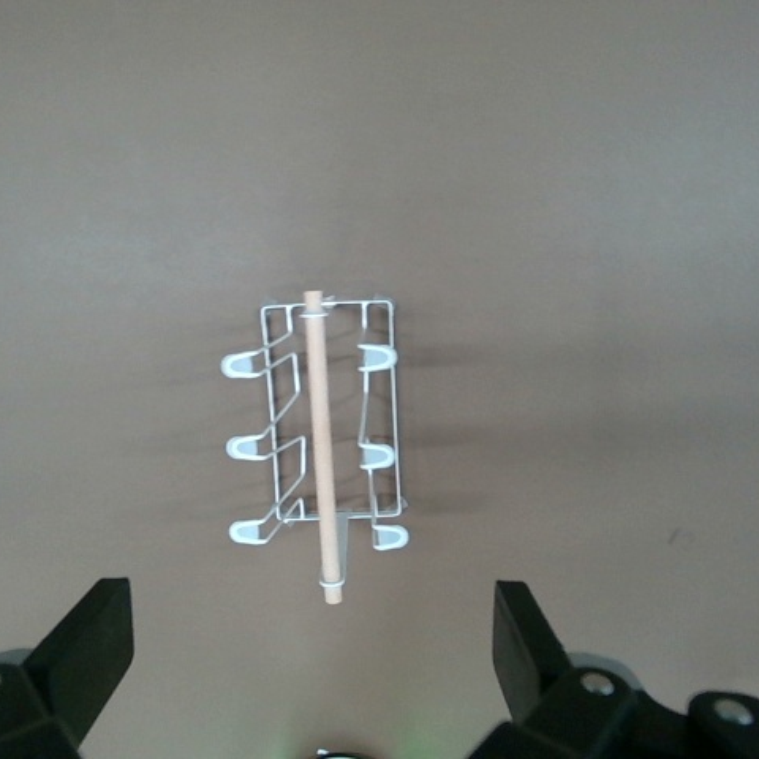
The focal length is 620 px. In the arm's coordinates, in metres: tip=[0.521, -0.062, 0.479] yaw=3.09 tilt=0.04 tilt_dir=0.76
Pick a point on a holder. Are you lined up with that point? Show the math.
Holder: at (317, 451)
Where the gripper would land: (355, 390)
Offset right in the picture ≈ -0.026 m
Offset up in the picture ≈ -0.024 m
Picture right, in the arm's axes = (cos(yaw), sin(yaw)) = (cos(3.09), sin(3.09)) = (-0.999, 0.052)
Picture up, in the arm's axes = (-sin(yaw), cos(yaw)) = (-0.052, -0.999)
Move = offset right × picture right + offset up × picture up = -0.026 × (-0.999, 0.052) + (-0.024) × (-0.052, -0.999) = (0.027, 0.023) m
Target = tip + move = (0.521, -0.062) + (0.027, 0.023) = (0.548, -0.039) m
Distance to move = √(0.027² + 0.023²) = 0.035 m
Lined up (within 0.02 m)? 0.035 ≥ 0.02, so no
